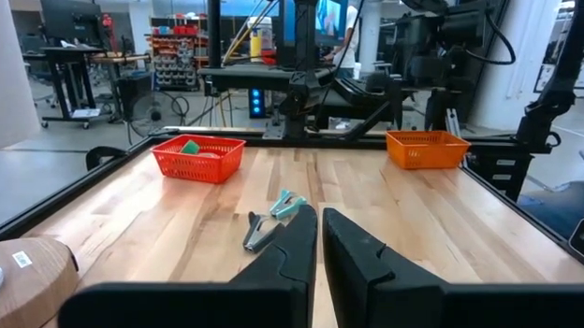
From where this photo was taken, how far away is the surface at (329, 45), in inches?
42.0 inches
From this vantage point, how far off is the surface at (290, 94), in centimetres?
71.0 centimetres
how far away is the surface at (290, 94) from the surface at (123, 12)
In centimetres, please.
382.1 centimetres
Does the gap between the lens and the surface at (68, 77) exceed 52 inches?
yes
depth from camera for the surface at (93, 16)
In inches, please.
118.6 inches
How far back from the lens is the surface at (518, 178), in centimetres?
80.6 centimetres
